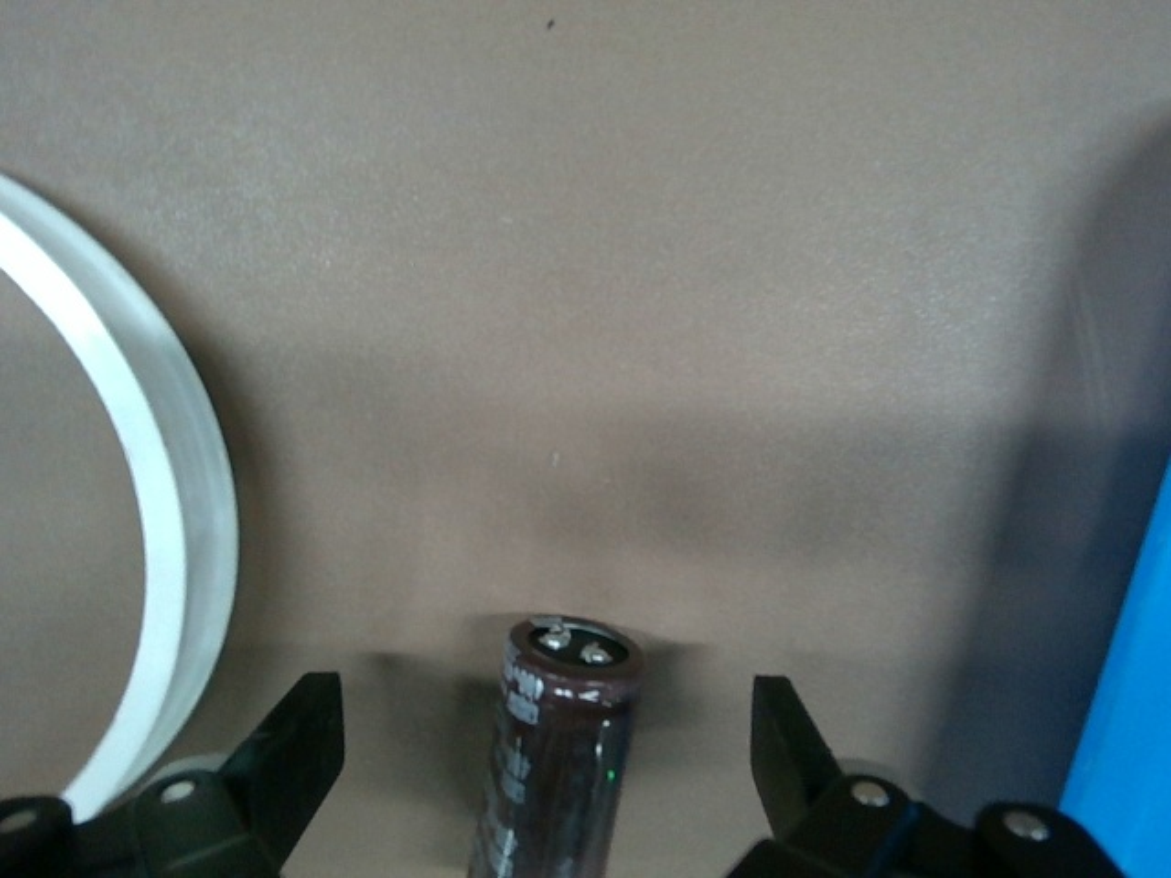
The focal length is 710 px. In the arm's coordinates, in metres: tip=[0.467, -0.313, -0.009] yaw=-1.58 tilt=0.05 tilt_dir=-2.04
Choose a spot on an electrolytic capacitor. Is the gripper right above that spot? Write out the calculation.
Electrolytic capacitor: at (553, 770)
Where the gripper would land: (546, 714)
Error right in the image ~ 0.002 m
Error up in the image ~ 0.005 m, after correcting for the viewing angle (in raw pixels, the point is below the landing spot)
Image right, in the arm's axes = (cos(yaw), sin(yaw)) = (cos(-1.58), sin(-1.58)) = (-0.009, -1.000)
Image up, in the arm's axes = (-sin(yaw), cos(yaw)) = (1.000, -0.009)
Move = error right * image right + error up * image up = 0.002 * (-0.009, -1.000) + 0.005 * (1.000, -0.009) = (0.005, -0.002) m
New position = tip + move = (0.467, -0.313) + (0.005, -0.002) = (0.472, -0.315) m
Distance to move = sqrt(0.005**2 + (-0.002)**2) = 0.005 m
Lined up (within 0.02 m)? 0.005 < 0.02, so yes
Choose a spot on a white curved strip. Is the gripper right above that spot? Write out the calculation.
White curved strip: at (174, 496)
Where the gripper would land: (546, 714)
Error right in the image ~ -0.066 m
Error up in the image ~ 0.057 m
Image right, in the arm's axes = (cos(yaw), sin(yaw)) = (cos(-1.58), sin(-1.58)) = (-0.009, -1.000)
Image up, in the arm's axes = (-sin(yaw), cos(yaw)) = (1.000, -0.009)
Move = error right * image right + error up * image up = -0.066 * (-0.009, -1.000) + 0.057 * (1.000, -0.009) = (0.058, 0.065) m
New position = tip + move = (0.467, -0.313) + (0.058, 0.065) = (0.525, -0.248) m
Distance to move = sqrt(0.058**2 + 0.065**2) = 0.087 m
Lined up (within 0.02 m)? 0.087 >= 0.02, so no
